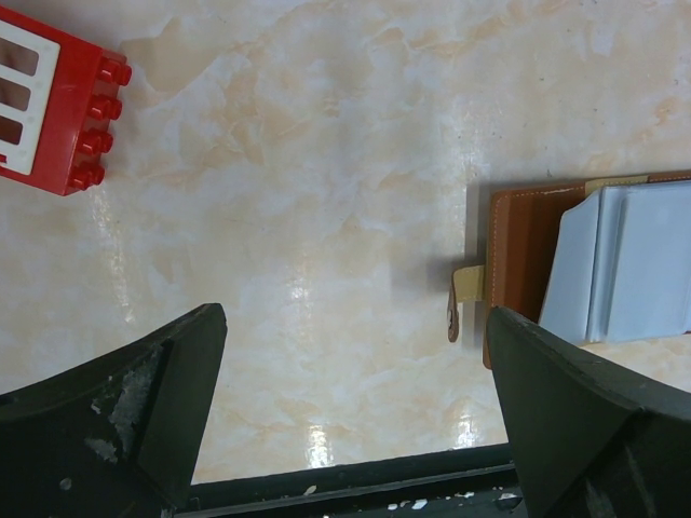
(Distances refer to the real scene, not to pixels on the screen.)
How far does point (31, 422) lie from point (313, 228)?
191 mm

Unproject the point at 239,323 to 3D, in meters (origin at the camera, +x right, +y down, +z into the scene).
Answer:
(-0.059, 0.036, 0.259)

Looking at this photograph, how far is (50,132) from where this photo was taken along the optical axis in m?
0.190

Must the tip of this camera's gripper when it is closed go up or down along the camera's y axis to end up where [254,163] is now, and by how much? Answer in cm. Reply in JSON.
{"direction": "up", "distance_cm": 6.7}

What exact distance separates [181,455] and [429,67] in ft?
0.664

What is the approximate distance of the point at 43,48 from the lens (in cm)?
18.0

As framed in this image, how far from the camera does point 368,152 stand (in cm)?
24.0

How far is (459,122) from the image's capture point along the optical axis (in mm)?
241

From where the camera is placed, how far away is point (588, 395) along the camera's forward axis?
0.082 metres

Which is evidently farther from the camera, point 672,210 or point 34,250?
point 672,210

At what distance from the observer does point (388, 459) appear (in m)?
0.301

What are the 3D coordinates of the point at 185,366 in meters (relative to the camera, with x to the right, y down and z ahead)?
(-0.040, 0.027, 0.117)

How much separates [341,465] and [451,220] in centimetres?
17.1

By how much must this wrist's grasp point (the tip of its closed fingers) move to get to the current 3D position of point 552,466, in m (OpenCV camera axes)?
(0.042, 0.025, -0.051)

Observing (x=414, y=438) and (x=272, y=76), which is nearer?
(x=272, y=76)

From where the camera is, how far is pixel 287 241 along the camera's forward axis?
0.817 feet

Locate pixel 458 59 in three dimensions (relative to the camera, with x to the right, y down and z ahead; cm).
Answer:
(5.6, -10.0, 23.2)

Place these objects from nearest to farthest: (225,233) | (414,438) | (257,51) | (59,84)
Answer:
(59,84), (257,51), (225,233), (414,438)

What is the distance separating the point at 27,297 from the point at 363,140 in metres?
0.191

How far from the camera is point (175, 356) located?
0.111 metres

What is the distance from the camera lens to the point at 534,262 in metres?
0.253

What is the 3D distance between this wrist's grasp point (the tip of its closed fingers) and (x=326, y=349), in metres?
0.127

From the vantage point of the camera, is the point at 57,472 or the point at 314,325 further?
the point at 314,325

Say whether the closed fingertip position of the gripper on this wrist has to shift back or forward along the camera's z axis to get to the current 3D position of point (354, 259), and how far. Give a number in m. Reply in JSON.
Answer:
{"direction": "forward", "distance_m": 0.107}

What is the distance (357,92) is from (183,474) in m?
0.184

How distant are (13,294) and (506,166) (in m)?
0.267

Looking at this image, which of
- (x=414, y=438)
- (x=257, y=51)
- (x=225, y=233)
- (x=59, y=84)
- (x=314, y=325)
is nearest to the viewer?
(x=59, y=84)
